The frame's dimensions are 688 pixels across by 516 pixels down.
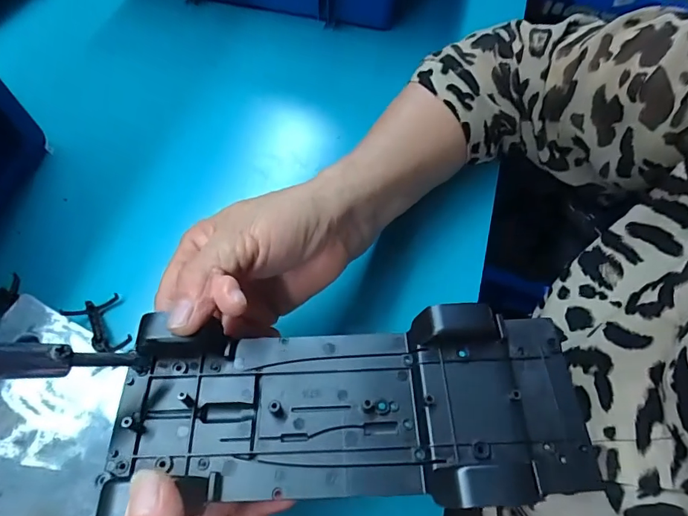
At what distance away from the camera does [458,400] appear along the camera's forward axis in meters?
0.19

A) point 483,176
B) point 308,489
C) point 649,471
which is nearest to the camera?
point 308,489

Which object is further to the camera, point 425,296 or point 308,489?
point 425,296

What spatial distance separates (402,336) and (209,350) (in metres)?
0.09

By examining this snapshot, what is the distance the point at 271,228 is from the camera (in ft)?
0.70

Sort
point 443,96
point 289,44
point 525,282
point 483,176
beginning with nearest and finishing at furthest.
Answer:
point 443,96
point 483,176
point 289,44
point 525,282

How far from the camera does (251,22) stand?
478 millimetres

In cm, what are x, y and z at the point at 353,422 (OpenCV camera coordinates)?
(0.4, 7.1, 18.8)

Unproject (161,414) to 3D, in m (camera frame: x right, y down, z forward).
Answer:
(-0.080, 0.069, 0.191)

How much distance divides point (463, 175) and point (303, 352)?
20.5 cm

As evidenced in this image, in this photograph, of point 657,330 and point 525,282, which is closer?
point 657,330

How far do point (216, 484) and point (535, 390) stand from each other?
138 mm

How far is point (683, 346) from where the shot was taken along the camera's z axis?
0.19 metres

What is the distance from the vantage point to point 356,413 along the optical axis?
7.50 inches

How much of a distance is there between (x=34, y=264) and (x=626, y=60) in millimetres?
659

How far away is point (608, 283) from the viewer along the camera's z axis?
0.867 ft

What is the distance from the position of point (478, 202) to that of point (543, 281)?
36.4 cm

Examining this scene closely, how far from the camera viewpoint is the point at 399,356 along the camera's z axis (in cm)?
20.4

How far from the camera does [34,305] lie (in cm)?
29.8

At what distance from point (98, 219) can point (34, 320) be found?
1.130ft

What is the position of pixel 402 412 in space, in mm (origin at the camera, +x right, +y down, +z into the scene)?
(25, 67, 190)

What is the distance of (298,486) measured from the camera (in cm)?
17.6

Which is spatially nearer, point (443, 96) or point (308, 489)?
point (308, 489)
